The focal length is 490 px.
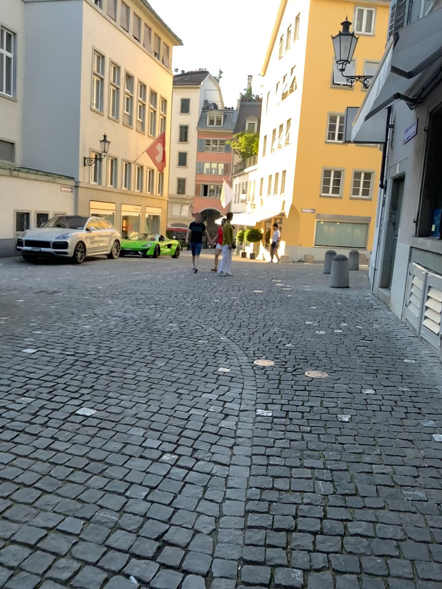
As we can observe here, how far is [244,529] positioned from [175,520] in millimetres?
294

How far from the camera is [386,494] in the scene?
231 centimetres

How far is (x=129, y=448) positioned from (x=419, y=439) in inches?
66.1

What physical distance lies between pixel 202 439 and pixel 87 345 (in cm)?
213

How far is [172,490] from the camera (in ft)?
7.55

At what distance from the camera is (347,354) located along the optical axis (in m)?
4.72

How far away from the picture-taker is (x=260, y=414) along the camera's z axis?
327cm

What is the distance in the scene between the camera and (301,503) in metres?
2.24

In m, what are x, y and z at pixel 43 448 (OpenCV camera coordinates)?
(-0.92, 0.84, 2.57)

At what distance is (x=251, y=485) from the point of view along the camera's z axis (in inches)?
94.0

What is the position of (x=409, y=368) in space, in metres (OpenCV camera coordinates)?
(1.66, 0.70, 4.30)

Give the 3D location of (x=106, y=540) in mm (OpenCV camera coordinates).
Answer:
(-445, 986, 1916)

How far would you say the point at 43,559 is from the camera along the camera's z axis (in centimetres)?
179

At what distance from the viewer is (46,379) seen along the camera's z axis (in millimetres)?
3584

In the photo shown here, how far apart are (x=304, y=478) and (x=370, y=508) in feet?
1.20

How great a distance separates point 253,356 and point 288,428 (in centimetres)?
156

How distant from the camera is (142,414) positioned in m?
3.13
